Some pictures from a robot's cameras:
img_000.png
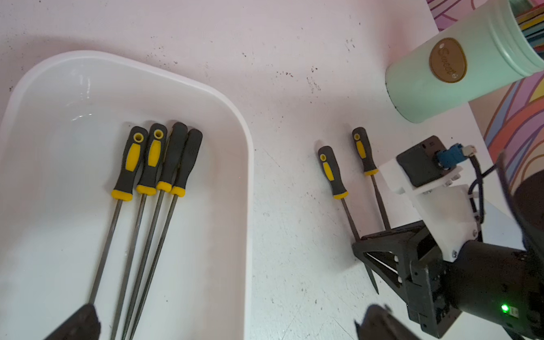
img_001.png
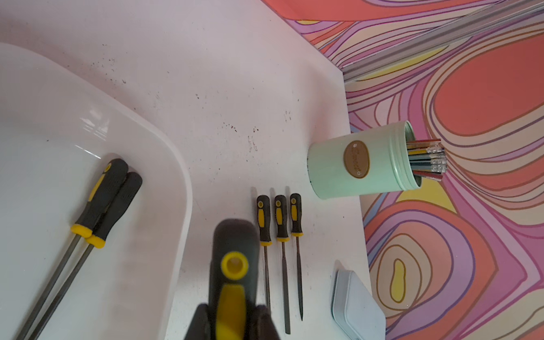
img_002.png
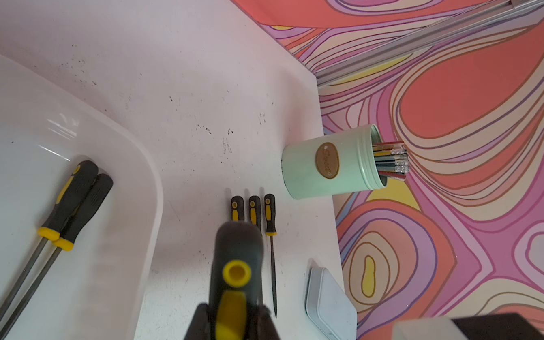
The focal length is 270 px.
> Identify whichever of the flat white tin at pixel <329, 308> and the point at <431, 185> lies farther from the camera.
The point at <431, 185>.
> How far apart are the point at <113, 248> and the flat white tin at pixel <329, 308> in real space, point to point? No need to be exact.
44 cm.
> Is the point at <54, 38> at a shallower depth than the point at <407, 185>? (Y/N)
Y.
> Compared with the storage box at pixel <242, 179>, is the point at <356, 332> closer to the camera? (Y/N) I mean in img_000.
N.
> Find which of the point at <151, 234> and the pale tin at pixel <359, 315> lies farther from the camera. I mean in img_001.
The pale tin at pixel <359, 315>.
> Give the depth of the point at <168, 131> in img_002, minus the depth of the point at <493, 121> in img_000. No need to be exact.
-35 cm.
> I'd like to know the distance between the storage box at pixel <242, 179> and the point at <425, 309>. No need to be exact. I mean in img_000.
19 cm.
